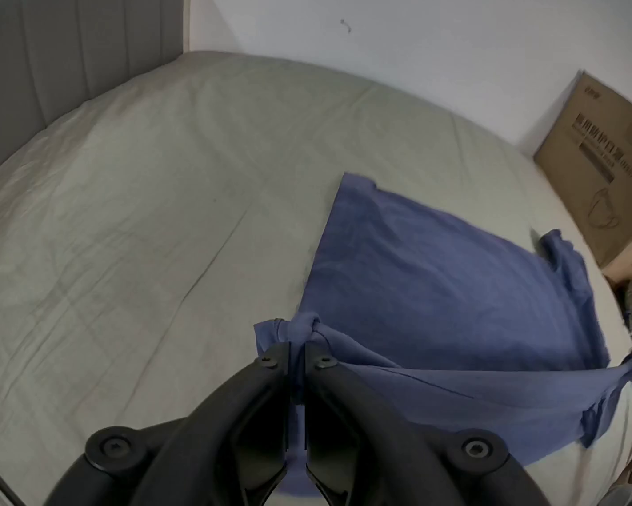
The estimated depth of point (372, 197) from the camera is 31.4 centimetres.
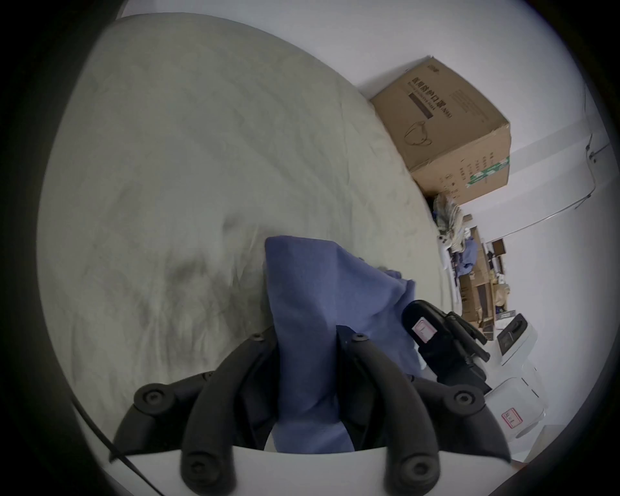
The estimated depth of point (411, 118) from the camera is 60.5 centimetres.
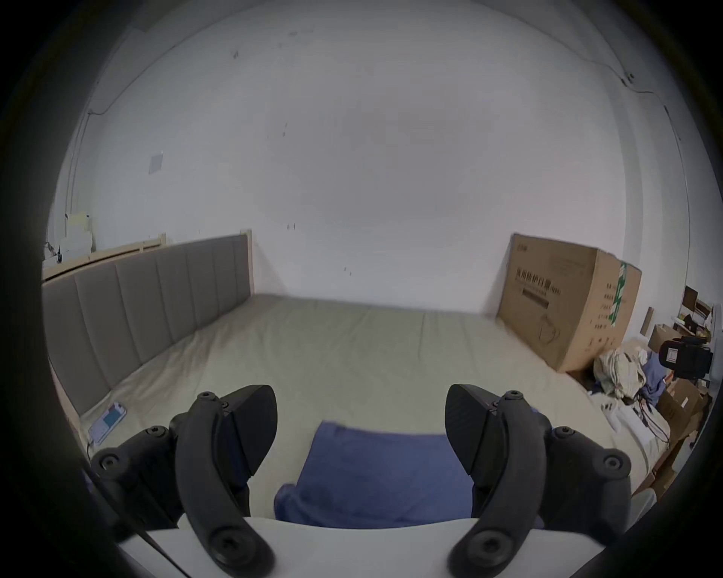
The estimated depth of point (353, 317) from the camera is 99.0 centimetres.
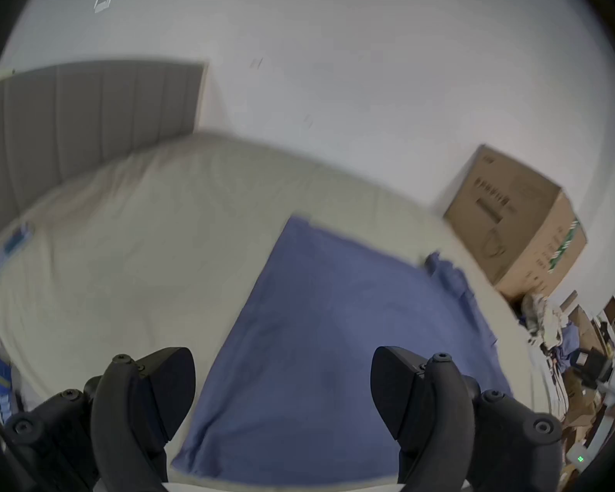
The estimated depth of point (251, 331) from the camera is 27.2 centimetres.
